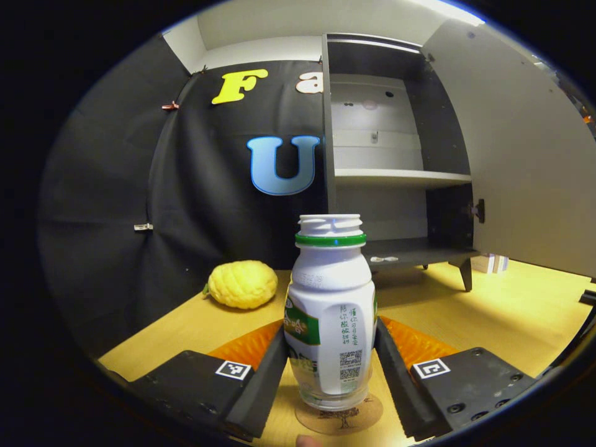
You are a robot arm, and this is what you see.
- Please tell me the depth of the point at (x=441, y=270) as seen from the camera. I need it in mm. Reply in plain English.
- The range from the camera to the point at (x=441, y=270) is 530 millimeters.
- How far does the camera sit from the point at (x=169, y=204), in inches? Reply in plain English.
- The point at (x=169, y=204) is at a depth of 30.0 inches.
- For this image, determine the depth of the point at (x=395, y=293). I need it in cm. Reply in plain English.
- Seen from the camera, the point at (x=395, y=293) lies at a depth of 44.0 centimeters.
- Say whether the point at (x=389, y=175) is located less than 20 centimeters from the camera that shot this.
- no
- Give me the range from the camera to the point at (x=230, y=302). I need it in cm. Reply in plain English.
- The point at (x=230, y=302) lies at roughly 40.7 centimeters from the camera.
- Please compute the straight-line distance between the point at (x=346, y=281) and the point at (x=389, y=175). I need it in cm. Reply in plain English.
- The distance separating the point at (x=346, y=281) and the point at (x=389, y=175) is roughly 32.6 centimeters.
